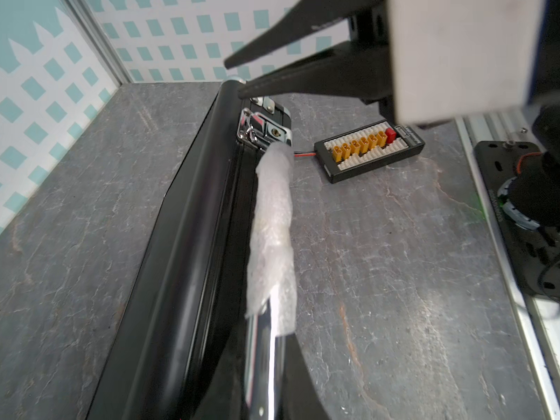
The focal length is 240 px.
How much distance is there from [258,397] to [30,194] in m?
0.606

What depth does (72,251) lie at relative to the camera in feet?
1.064

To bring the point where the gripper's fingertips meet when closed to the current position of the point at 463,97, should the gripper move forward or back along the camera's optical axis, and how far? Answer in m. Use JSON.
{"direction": "back", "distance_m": 0.047}

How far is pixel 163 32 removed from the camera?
49.8 centimetres

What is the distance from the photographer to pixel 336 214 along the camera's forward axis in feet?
1.048

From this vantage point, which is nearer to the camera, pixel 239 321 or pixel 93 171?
pixel 239 321

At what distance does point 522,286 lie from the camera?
259mm

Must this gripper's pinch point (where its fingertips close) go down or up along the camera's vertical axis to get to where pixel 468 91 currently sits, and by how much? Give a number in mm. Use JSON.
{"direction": "up", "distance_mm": 70}

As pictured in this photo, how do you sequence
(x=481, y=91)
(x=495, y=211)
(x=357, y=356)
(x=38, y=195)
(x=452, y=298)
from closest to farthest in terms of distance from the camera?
(x=481, y=91), (x=357, y=356), (x=452, y=298), (x=495, y=211), (x=38, y=195)

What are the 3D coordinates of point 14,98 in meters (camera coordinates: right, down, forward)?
(-0.484, -0.189, 0.388)

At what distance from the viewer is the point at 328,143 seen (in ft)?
1.188

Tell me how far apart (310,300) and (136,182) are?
33.1 cm

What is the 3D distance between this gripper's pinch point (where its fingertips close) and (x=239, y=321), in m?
0.012

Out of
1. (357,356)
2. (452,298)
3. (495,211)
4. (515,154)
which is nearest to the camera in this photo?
(357,356)

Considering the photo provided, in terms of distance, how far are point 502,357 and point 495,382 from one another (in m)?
0.023

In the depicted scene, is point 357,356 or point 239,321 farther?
point 357,356

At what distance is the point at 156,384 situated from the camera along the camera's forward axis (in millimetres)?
76

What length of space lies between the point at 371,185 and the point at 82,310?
0.408 meters

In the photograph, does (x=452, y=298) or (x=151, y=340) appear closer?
(x=151, y=340)

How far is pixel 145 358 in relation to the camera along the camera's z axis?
0.264 feet

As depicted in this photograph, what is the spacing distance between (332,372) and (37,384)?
1.044 ft

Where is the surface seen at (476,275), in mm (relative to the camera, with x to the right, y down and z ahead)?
(209, 66, 270)

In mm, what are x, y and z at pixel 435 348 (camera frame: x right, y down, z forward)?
(147, 123, 239)

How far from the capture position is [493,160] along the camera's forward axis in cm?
32.7

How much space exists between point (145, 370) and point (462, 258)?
31.9 cm

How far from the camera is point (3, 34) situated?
0.365m

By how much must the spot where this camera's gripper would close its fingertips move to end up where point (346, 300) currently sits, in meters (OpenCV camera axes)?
(0.079, 0.044, 0.169)
